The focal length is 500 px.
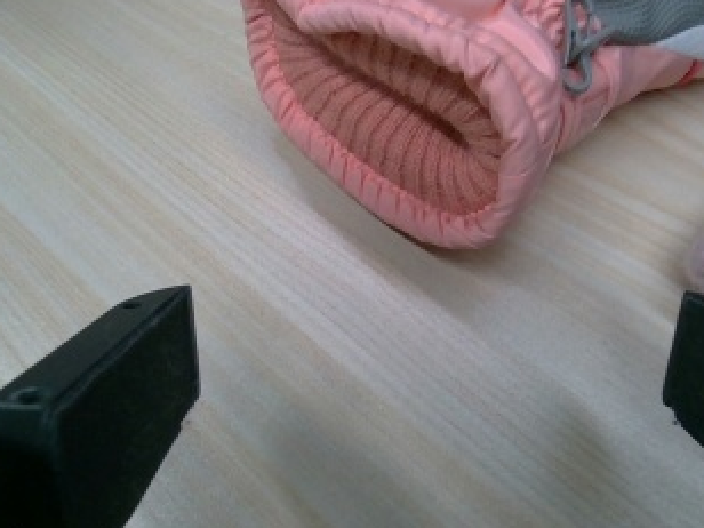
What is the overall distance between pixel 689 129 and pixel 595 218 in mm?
50

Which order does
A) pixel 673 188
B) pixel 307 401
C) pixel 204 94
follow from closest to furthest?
pixel 307 401
pixel 673 188
pixel 204 94

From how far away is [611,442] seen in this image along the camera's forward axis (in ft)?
0.36

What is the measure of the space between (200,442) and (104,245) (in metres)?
0.06

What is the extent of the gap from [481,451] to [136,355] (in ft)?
0.25

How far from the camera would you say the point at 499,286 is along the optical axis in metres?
0.13

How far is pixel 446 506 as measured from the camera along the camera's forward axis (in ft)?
0.34

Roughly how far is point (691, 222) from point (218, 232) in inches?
5.30

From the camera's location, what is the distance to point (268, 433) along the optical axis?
0.12m

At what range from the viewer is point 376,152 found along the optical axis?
130 millimetres

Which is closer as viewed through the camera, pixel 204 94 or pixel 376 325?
pixel 376 325

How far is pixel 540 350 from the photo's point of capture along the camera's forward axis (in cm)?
12.0

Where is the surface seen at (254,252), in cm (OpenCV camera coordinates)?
(-2.7, -0.3, 13.9)

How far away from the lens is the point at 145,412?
0.07m

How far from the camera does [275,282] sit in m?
0.13

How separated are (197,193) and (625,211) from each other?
0.12 m

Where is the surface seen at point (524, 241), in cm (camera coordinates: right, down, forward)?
(4.8, -0.6, 13.6)

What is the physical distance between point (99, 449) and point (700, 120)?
18.4cm

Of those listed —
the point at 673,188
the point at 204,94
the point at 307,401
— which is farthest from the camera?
the point at 204,94

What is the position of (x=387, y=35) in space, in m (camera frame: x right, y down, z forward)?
(0.007, -0.046, 0.100)

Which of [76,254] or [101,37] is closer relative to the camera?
[76,254]

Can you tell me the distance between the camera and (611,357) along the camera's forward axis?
0.12 metres

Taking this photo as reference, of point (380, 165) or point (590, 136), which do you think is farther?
point (590, 136)
